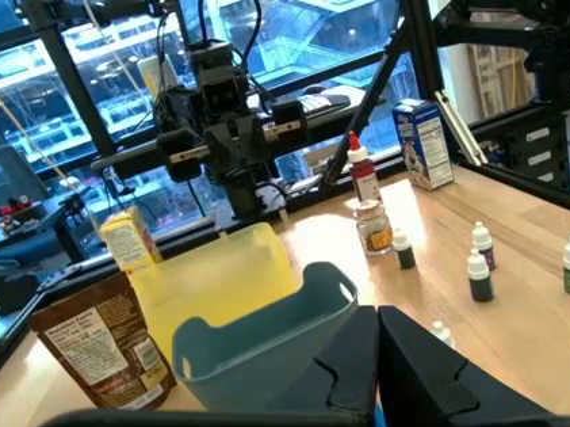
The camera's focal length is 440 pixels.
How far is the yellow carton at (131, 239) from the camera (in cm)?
53.7
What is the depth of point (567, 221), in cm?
46.8
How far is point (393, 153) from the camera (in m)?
0.824
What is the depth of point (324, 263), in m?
0.407
